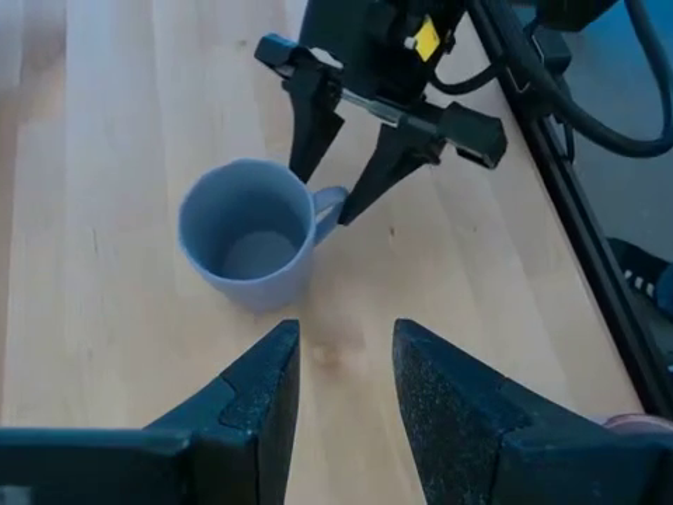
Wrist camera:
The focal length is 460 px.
How much more forward travel do the fingers need to be level with the pale purple mug seen at (250, 244)? Measure in centimeters. Number only.
26.0
Gripper needs to go left or right to reach the pale purple mug seen at (250, 244)?
left
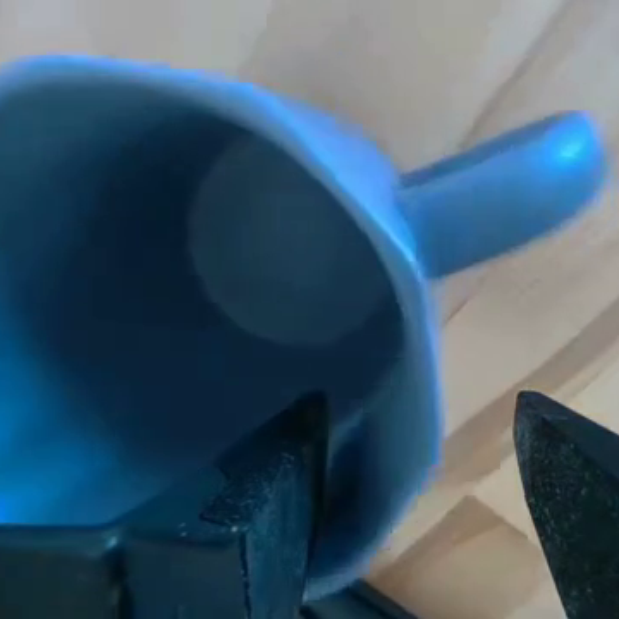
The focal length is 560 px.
How much more forward travel do the fingers need to be level with the pale purple mug seen at (140, 294)? Measure in centimeters. Number only.
4.3
Gripper needs to go left or right to reach the pale purple mug seen at (140, 294)?
left
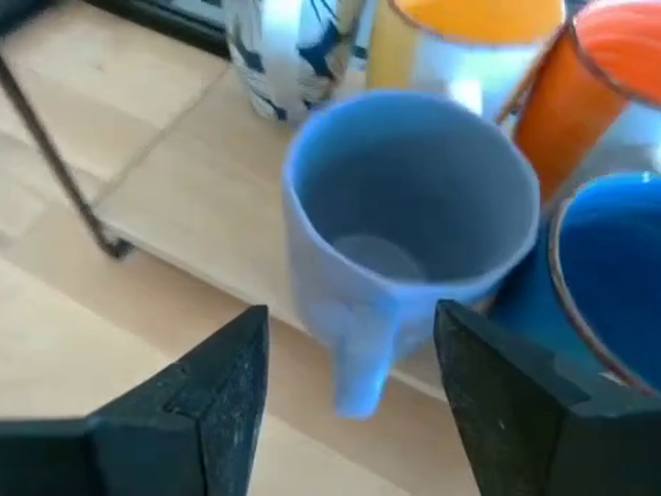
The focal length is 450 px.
How much more forward travel do the fingers need to be level with the pale purple mug seen at (413, 207)? Measure in centimeters. Number only.
9.6
Gripper needs to go left or right to reach the pale purple mug seen at (413, 207)?
right
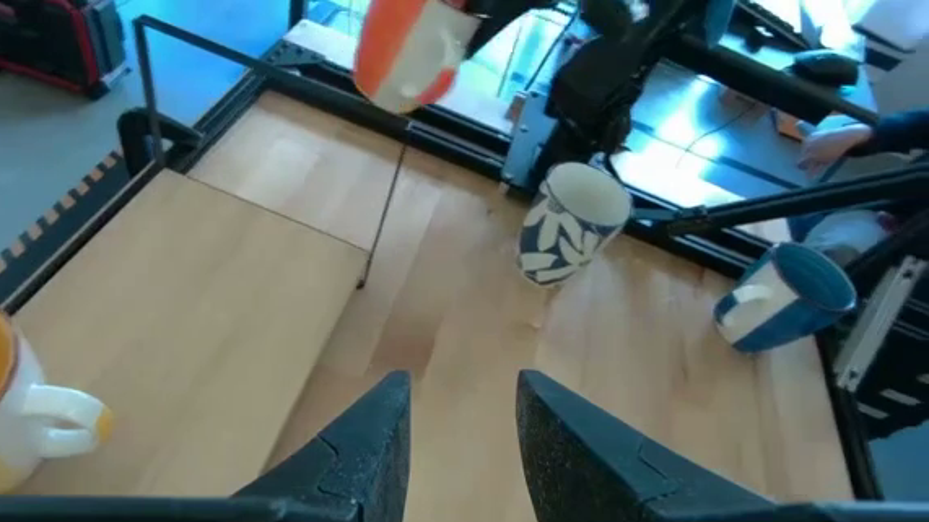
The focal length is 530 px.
How much more forward travel do the fingers need to be level with the orange-red mug? Measure in centimeters. Number only.
33.7
Gripper needs to go left or right to reach the orange-red mug?
left
